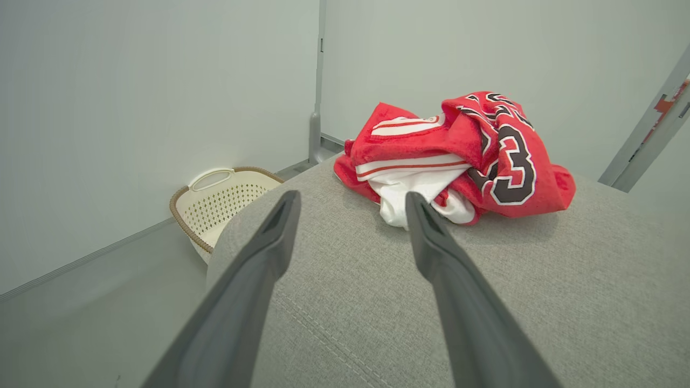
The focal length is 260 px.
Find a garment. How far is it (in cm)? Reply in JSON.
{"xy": [466, 157], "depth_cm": 24.4}
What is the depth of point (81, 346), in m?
0.436
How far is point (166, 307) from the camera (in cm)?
52.3
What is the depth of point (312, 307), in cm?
21.3
